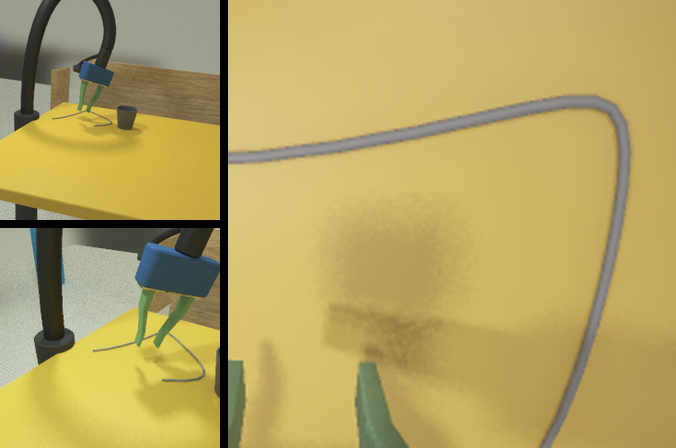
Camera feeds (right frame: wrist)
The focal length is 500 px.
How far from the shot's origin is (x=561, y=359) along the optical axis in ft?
0.64

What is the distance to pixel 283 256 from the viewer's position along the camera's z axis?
0.603 ft

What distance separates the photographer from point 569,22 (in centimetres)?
16.4

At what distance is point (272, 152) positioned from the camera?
169mm

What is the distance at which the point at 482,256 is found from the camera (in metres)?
0.18

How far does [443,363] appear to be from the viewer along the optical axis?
0.20 meters

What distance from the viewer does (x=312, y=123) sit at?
17.1 cm

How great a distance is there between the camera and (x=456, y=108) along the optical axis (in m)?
0.17

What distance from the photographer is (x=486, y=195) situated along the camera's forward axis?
179mm
